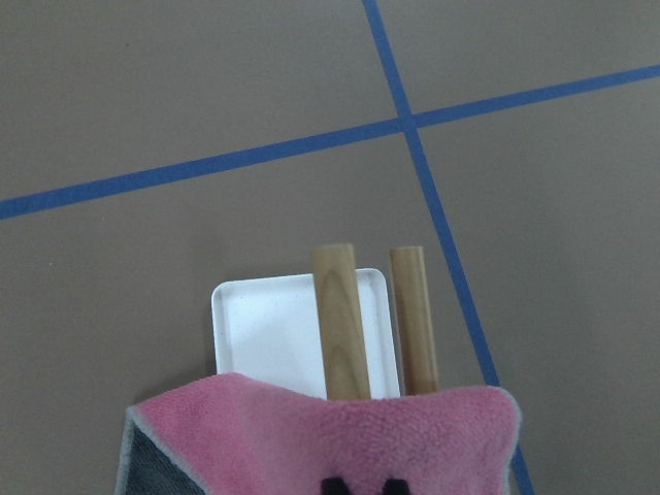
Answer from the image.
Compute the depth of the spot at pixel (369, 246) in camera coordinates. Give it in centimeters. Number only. 30.5
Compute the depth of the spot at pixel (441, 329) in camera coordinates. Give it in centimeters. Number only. 31.1
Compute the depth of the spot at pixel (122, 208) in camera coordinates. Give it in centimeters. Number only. 26.9
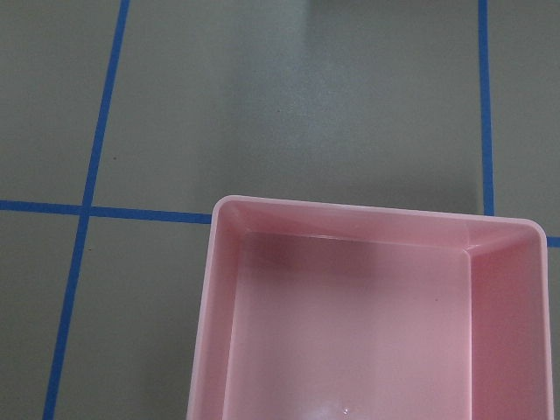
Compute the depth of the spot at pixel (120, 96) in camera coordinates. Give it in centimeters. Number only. 43.6
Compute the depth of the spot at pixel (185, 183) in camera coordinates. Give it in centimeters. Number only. 41.4
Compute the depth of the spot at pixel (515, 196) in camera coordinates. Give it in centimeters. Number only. 40.3
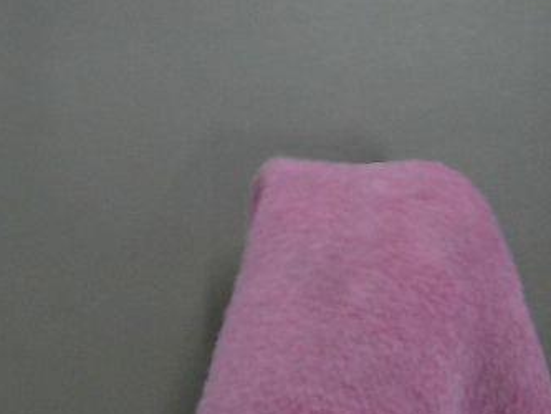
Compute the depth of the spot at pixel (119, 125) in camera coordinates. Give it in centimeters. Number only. 25.9
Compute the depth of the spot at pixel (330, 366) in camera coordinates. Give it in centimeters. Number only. 17.8
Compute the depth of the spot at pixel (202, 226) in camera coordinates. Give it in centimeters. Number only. 25.6
